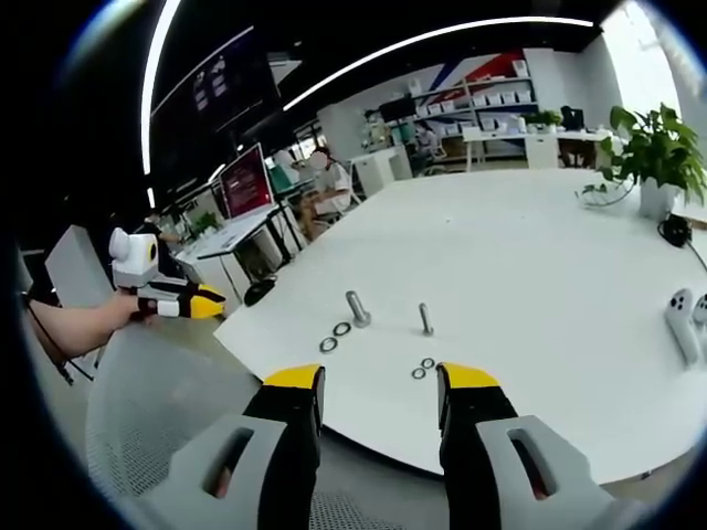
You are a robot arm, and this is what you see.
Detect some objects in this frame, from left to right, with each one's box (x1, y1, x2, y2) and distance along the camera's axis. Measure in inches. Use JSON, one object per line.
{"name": "white desk", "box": [176, 205, 306, 315], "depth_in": 30.0}
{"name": "green potted plant", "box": [192, 212, 219, 236], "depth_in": 108.4}
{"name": "computer monitor", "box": [220, 144, 274, 219], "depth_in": 31.4}
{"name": "black computer mouse", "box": [244, 278, 275, 307], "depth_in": 25.0}
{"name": "metal washer", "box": [319, 337, 338, 354], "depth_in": 15.4}
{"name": "silver metal bolt", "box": [346, 290, 371, 328], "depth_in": 15.8}
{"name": "white desk", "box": [350, 146, 413, 198], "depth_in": 139.6}
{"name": "computer monitor", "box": [379, 97, 416, 121], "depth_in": 138.1}
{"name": "white shelving unit", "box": [411, 76, 538, 162], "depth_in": 158.8}
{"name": "silver metal bolt", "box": [419, 303, 434, 337], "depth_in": 13.4}
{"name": "white desk", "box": [463, 127, 611, 172], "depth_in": 79.3}

